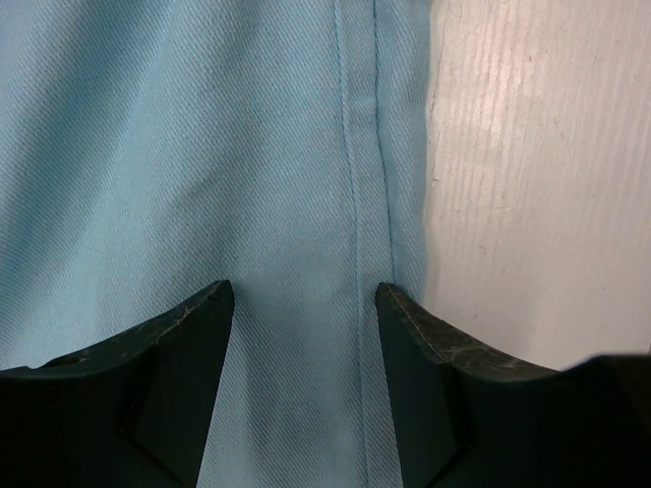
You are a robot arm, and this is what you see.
Input: How far is the spot at 415,337 from me, looking through this camera?
(A) 0.047 m
(B) 0.092 m
(C) 0.024 m
Output: B
Input: How far is the spot at 485,328 from me, looking through this camera?
(A) 0.154 m
(B) 0.397 m
(C) 0.247 m
Output: A
Input: How far is the spot at 209,227 from me, looking through this camera?
(A) 0.142 m
(B) 0.270 m
(C) 0.516 m
Output: A
Input: How far is the spot at 392,171 from me, looking through this camera?
(A) 0.141 m
(B) 0.082 m
Output: A
Input: How far is the spot at 527,106 from me, looking through this camera?
(A) 0.046 m
(B) 0.243 m
(C) 0.080 m
(D) 0.140 m
Output: D
